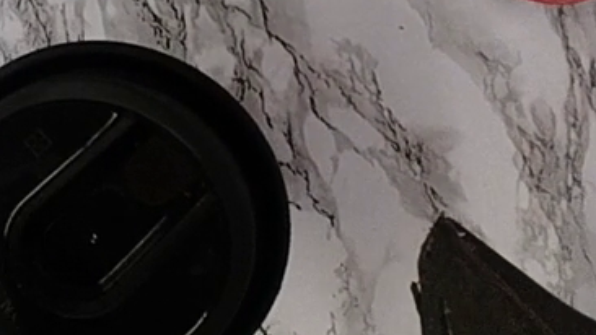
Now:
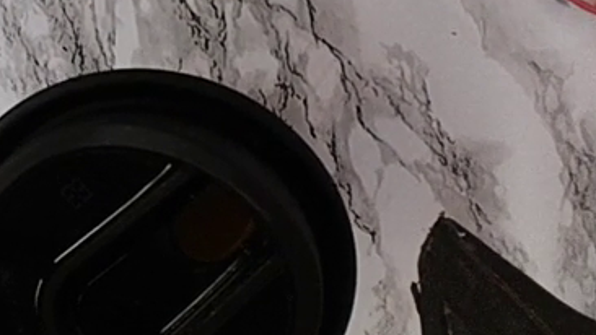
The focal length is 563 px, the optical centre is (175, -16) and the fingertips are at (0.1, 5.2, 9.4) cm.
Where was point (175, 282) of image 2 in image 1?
[124, 222]
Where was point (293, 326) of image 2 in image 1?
[229, 259]
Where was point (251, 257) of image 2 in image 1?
[191, 198]
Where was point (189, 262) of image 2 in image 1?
[137, 203]
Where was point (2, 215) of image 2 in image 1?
out of view
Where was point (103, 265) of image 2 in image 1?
[62, 208]
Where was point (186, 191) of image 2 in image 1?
[131, 138]
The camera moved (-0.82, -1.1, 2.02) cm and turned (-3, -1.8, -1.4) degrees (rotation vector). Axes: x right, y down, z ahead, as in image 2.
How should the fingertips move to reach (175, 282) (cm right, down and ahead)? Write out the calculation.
Match in image 1: (124, 222)
Lens distortion: too large to triangulate
Depth by eye: about 9.5 cm
Right of the camera: about 0.0 cm
Down from the camera: about 5.5 cm
From the fingertips = (right, down, depth) - fingertips = (0.0, 5.5, 9.5) - (0.1, 5.2, 9.4) = (-0.1, 0.3, 0.1) cm
Between the fingers? yes
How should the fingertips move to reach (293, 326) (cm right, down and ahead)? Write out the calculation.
Match in image 1: (229, 259)
Lens distortion: too large to triangulate
Depth by eye: about 8.7 cm
Right of the camera: about 2.1 cm
Down from the camera: about 6.2 cm
From the fingertips = (right, down, depth) - fingertips = (2.1, 6.2, 8.7) - (0.1, 5.2, 9.4) = (2.0, 1.0, -0.7) cm
Between the fingers? maybe
